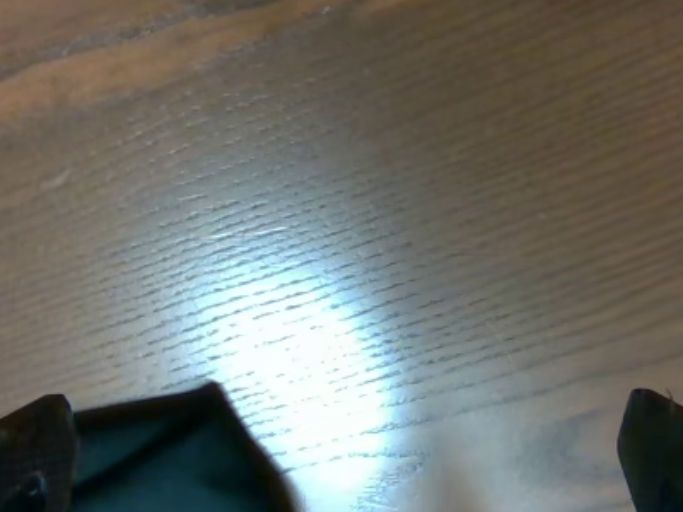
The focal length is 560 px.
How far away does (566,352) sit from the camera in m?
0.227

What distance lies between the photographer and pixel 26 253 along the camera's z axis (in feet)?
0.676

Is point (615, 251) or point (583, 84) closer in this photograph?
point (583, 84)

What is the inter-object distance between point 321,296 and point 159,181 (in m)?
0.073

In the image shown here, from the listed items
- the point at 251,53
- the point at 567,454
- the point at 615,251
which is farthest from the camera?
the point at 567,454

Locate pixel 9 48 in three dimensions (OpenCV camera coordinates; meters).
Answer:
(-0.110, -0.069, 0.180)

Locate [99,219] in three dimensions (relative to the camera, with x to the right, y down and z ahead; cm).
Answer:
(-8.8, -1.4, 20.2)

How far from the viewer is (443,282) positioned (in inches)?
8.44

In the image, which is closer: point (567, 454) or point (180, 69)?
point (180, 69)

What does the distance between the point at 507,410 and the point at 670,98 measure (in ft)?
0.448

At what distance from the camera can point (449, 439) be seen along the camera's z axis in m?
0.241

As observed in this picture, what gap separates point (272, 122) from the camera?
7.50 inches

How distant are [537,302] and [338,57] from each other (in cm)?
12.0

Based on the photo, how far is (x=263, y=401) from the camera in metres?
0.232

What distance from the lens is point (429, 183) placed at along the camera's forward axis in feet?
0.655

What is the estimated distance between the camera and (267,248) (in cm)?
20.7

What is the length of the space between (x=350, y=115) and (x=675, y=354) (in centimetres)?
16.6

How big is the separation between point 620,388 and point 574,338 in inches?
1.32

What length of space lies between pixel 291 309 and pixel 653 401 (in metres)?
0.146

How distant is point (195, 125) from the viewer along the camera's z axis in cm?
19.0

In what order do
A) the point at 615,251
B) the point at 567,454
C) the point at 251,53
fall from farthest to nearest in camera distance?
the point at 567,454, the point at 615,251, the point at 251,53

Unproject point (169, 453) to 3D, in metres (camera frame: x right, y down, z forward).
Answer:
(-0.073, 0.084, 0.239)

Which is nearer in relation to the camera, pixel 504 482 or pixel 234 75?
pixel 234 75
